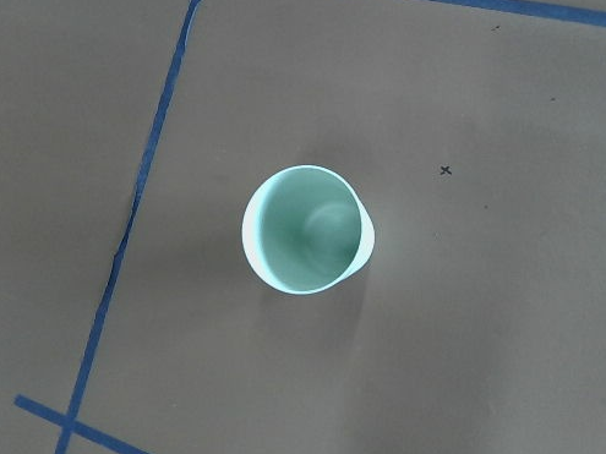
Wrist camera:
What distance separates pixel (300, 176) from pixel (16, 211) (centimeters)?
My estimate is 29.6 centimeters.
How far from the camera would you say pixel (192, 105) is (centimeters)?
46.0 centimeters from the camera.
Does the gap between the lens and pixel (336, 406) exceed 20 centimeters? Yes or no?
Yes.
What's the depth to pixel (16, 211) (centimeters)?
50.6 centimeters or so.
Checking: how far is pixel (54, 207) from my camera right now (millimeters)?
Close to 493 millimeters.
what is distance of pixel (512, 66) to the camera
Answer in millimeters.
Depth: 383 millimeters.
